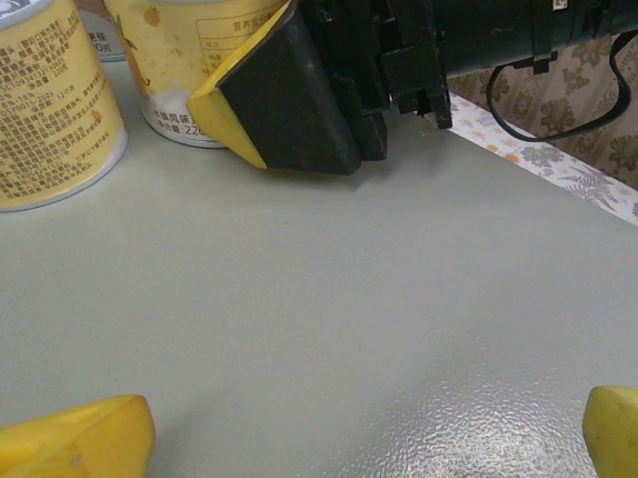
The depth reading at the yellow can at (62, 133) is 6 inches.
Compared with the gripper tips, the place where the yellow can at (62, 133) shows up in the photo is higher.
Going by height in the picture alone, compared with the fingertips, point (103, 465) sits lower.
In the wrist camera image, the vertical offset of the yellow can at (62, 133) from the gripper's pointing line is 2 inches up.
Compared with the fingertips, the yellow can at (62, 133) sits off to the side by 4 inches to the left.
